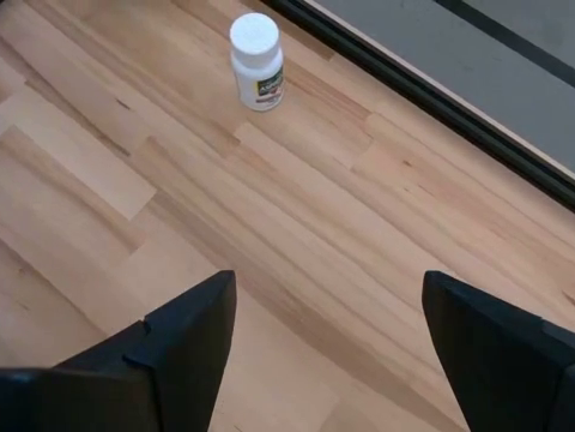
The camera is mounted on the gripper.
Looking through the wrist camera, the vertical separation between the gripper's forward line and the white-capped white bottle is 8 cm up.
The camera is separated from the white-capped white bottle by 34 cm.
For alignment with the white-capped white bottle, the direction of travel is left.
